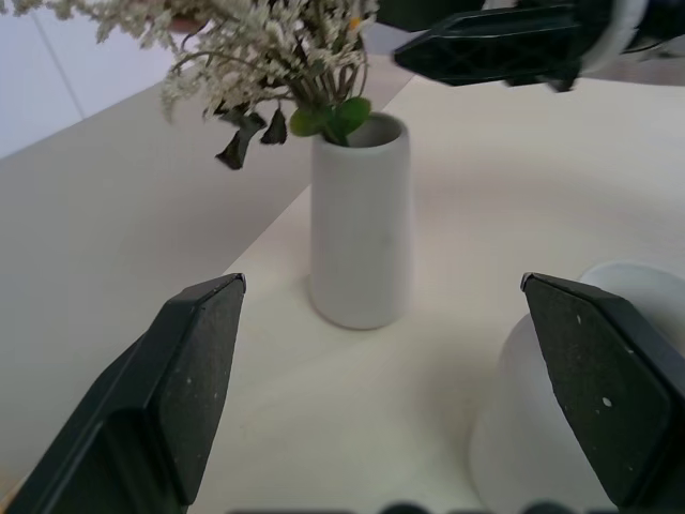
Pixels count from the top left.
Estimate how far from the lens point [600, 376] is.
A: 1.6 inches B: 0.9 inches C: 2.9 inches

C

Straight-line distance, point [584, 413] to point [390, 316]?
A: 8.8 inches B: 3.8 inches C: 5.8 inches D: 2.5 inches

A

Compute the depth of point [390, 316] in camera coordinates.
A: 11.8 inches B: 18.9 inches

A

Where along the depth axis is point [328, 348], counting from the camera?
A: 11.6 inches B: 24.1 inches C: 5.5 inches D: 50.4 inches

A

